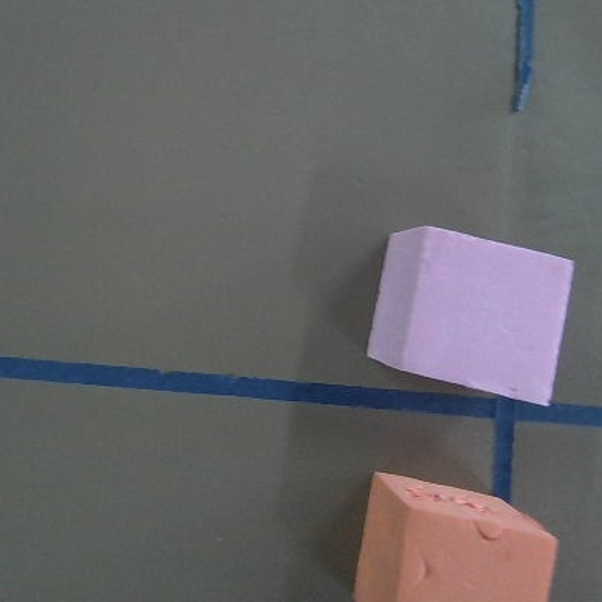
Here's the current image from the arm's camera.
estimated depth of the orange block at (438, 541) (inches)	10.4
width of the pale pink block at (468, 313) in scene (inches)	2.9
depth to the pale pink block at (468, 313) (inches)	10.9
